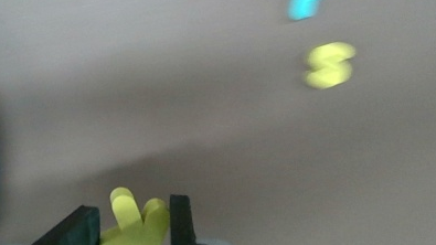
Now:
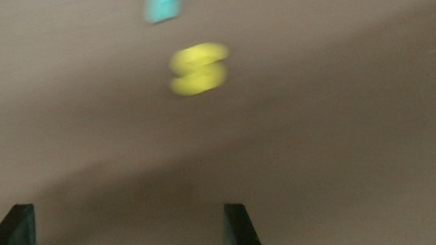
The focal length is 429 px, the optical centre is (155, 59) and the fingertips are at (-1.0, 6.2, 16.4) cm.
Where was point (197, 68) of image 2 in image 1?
[328, 64]
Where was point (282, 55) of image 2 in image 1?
[403, 58]
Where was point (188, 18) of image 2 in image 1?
[324, 18]
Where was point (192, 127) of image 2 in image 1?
[318, 117]
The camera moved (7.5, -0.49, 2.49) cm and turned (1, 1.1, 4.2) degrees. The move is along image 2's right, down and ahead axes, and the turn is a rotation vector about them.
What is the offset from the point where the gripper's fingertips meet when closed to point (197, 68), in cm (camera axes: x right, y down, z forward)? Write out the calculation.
Same point in image 1: (328, 64)
Lens distortion: small
Without the rotation = (328, 64) rotated by (-1, -1.1, -4.2) degrees = (319, 59)
Disparity in x = 319 - 197 = 122 px
Pixels from centre = 319 - 155 = 164 px
Depth = (focal length * move right - pixels from centre * move ahead) / disparity = (429 * 7.5 - 164 * 2.49) / 122 = (3217.5 - 408.36) / 122 = 2809.14 / 122 = 23.0 cm
Right of the camera = (x - centre x) * depth / focal length = (197 - 155) * 23.0 / 429 = 2.3 cm
Down from the camera = (y - centre y) * depth / focal length = (68 - 59) * 23.0 / 429 = 0.5 cm
Offset = (right, down, depth) - fingertips = (2.3, 0.5, 23.0) - (-1.0, 6.2, 16.4) = (3.3, -5.7, 6.6) cm
If I closed now, would that point be between the fingertips? no
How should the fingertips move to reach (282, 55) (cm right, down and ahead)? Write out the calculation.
Same point in image 1: (403, 58)
Lens distortion: small
Without the rotation = (403, 58) rotated by (-1, -1.1, -4.2) degrees = (392, 48)
Disparity in x = 392 - 282 = 110 px
Pixels from centre = 392 - 155 = 237 px
Depth = (focal length * move right - pixels from centre * move ahead) / disparity = (429 * 7.5 - 237 * 2.49) / 110 = (3217.5 - 590.13) / 110 = 2627.37 / 110 = 23.9 cm
Right of the camera = (x - centre x) * depth / focal length = (282 - 155) * 23.9 / 429 = 7.1 cm
Down from the camera = (y - centre y) * depth / focal length = (55 - 59) * 23.9 / 429 = -0.2 cm
Offset = (right, down, depth) - fingertips = (7.1, -0.2, 23.9) - (-1.0, 6.2, 16.4) = (8.1, -6.4, 7.5) cm
If I closed now, would that point be between the fingertips? no
